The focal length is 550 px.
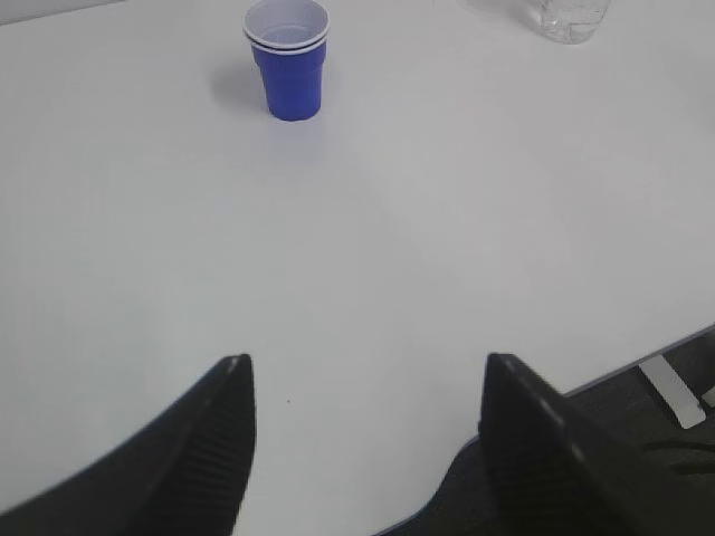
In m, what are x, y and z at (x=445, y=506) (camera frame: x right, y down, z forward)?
(0.052, 0.153, 0.329)

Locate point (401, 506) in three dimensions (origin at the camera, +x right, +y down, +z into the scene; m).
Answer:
(0.026, 0.151, 0.325)

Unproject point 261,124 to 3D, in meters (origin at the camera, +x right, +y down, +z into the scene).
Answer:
(-0.088, -0.115, 0.507)

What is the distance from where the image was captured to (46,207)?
17.48 inches

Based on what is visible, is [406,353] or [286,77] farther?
[286,77]

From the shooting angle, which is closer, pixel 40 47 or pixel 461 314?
pixel 461 314

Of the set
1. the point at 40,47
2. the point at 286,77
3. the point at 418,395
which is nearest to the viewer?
the point at 418,395

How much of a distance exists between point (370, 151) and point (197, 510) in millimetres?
427

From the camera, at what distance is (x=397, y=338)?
1.266ft

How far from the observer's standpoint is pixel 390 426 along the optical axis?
0.351 meters

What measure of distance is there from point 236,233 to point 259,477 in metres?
0.185

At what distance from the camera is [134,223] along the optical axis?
437mm

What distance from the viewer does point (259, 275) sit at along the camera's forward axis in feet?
1.353

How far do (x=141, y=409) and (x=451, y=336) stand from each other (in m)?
0.211

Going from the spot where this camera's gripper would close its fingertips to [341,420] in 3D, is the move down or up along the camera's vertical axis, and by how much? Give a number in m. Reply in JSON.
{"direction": "down", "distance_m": 0.078}

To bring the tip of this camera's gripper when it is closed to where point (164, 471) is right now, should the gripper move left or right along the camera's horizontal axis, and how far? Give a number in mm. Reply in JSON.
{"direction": "left", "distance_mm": 28}

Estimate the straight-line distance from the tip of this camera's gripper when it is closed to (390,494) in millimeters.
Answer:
238

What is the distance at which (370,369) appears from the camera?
373 mm

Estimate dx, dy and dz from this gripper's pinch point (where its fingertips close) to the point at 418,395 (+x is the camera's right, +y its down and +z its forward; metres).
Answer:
(0.038, 0.065, 0.243)

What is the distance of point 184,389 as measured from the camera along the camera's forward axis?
1.186ft

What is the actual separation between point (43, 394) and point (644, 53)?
627 mm

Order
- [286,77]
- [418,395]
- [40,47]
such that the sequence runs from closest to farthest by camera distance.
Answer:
[418,395]
[286,77]
[40,47]

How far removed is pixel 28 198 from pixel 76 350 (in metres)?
0.153

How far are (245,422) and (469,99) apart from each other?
478 mm

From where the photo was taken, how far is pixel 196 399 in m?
0.096

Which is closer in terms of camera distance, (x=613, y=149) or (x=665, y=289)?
(x=665, y=289)

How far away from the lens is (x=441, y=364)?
376 mm
